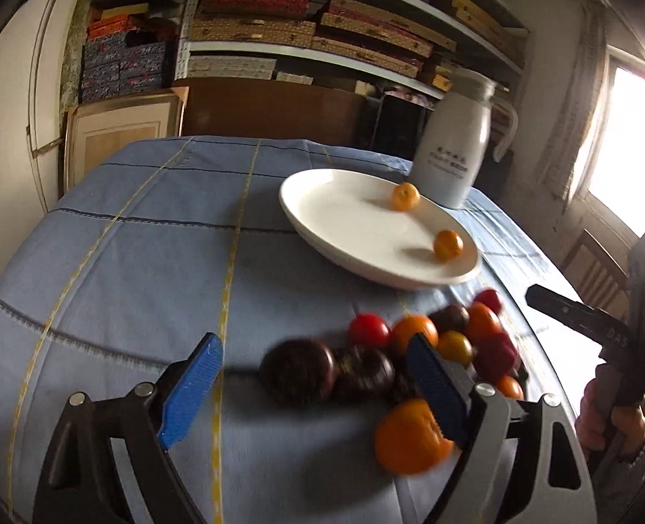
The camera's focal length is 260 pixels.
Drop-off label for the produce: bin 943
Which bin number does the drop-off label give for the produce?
The label gives bin 943.
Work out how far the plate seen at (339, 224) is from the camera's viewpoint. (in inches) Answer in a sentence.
The plate seen at (339, 224) has a depth from the camera of 12.2 inches.
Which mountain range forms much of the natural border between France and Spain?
The Pyrenees
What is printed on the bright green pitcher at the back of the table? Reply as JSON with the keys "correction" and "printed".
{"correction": "The pitcher is white, not bright green", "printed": "dark lettering"}
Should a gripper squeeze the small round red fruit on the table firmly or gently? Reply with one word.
Gently
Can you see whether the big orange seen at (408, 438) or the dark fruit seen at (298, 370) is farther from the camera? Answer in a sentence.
Of the big orange seen at (408, 438) and the dark fruit seen at (298, 370), the one sitting further away is the dark fruit.
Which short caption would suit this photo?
Sorting colourful produce on a blue tablecloth
